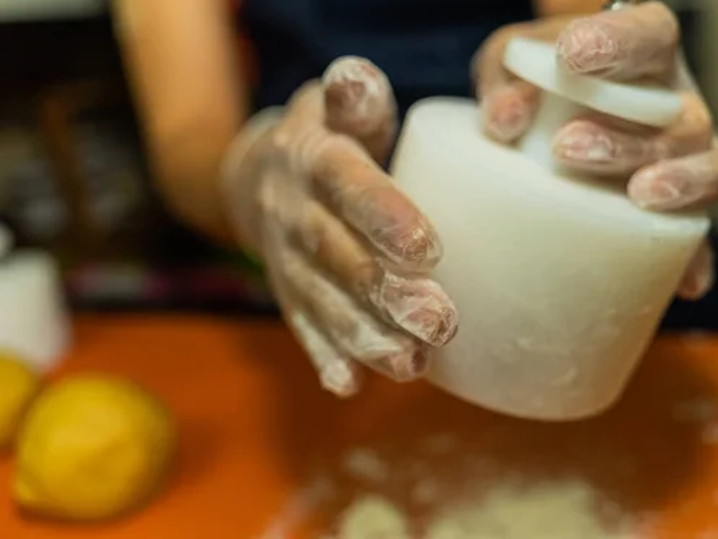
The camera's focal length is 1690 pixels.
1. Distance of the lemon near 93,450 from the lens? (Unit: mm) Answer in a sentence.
The depth of the lemon near 93,450 is 771 millimetres.
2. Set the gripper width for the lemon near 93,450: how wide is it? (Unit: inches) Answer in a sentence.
The lemon near 93,450 is approximately 2.6 inches in width.
